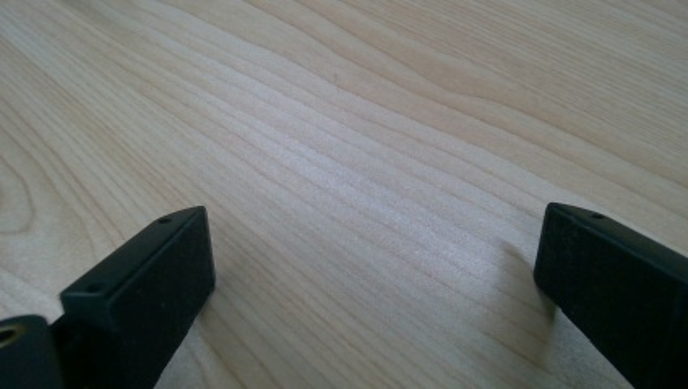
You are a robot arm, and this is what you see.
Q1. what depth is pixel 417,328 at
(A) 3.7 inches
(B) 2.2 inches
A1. A

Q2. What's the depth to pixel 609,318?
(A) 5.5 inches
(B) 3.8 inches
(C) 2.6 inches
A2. C

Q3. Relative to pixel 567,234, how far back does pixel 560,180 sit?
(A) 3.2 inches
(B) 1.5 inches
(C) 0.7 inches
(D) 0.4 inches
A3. B

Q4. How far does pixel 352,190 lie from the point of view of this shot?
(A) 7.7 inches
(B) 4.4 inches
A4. B

